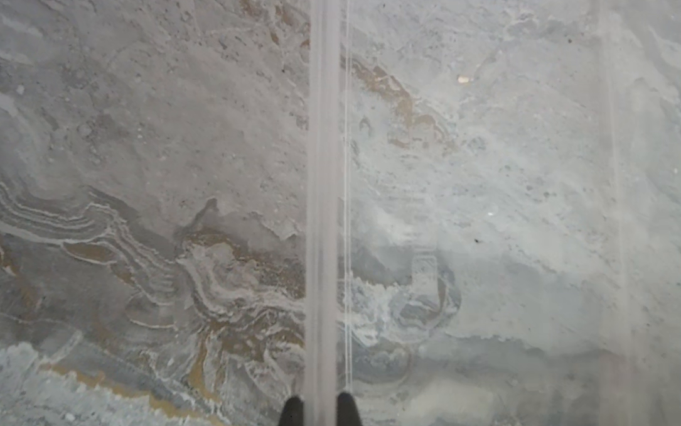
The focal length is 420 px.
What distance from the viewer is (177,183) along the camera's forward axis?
0.146 m

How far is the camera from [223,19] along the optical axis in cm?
15.1

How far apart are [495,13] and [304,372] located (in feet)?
0.511

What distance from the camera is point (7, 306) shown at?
0.436ft

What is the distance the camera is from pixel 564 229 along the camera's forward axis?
0.179 meters

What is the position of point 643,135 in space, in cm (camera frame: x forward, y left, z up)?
(19.0, -13.5, 3.3)

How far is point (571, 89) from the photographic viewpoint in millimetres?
183

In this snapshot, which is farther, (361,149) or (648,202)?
(648,202)

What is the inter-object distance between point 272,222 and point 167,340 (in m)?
0.050

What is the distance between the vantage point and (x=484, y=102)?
0.173 m

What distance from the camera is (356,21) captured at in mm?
163

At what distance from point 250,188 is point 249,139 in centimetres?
1.7

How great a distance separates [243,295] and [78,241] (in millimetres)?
57

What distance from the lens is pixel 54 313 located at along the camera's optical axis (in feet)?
0.446

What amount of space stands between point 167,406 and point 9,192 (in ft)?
0.274

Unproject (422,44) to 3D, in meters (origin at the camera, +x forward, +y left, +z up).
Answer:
(0.168, -0.033, 0.065)

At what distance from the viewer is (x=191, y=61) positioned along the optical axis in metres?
0.148

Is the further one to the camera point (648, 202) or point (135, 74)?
point (648, 202)

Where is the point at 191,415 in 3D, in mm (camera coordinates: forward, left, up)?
(144, 50, -62)

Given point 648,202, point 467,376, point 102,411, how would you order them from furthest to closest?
point 648,202, point 467,376, point 102,411

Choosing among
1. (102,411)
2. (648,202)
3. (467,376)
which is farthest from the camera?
(648,202)

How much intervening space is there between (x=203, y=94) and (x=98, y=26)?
0.042m
